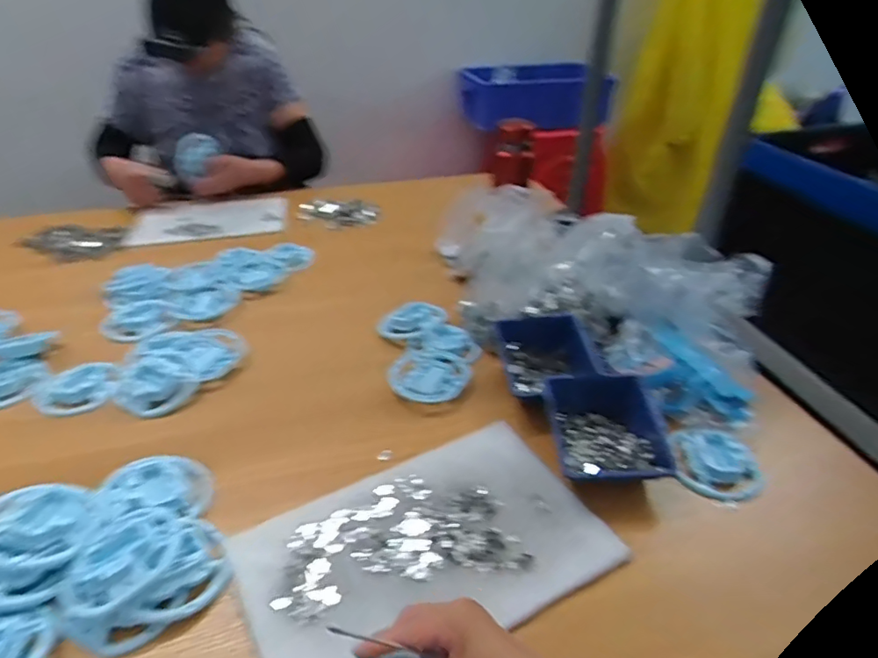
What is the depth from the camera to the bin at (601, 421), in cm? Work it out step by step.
Opposite edges: (550, 426), (664, 426)
Real size across the view: about 12.9 cm
Size in the image = 664 - 550 = 114 px
Focal length: about 550 px
Depth = focal length * real size / size in the image = 550 * 12.9 / 114 = 62.2 cm
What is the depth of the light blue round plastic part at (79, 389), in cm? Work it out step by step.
Opposite edges: (32, 402), (118, 370)
Real size across the view: about 12.1 cm
Size in the image = sqrt((118 - 32)^2 + (402 - 370)^2) = 92 px
Depth = focal length * real size / size in the image = 550 * 12.1 / 92 = 72.3 cm
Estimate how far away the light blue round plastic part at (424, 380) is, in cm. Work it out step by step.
Opposite edges: (387, 374), (471, 380)
Real size across the view: about 11.4 cm
Size in the image = sqrt((471 - 387)^2 + (380 - 374)^2) = 84 px
Depth = focal length * real size / size in the image = 550 * 11.4 / 84 = 74.6 cm
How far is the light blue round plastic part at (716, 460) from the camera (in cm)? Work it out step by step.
Opposite edges: (676, 472), (761, 472)
Real size across the view: about 9.6 cm
Size in the image = 761 - 676 = 85 px
Depth = focal length * real size / size in the image = 550 * 9.6 / 85 = 62.1 cm
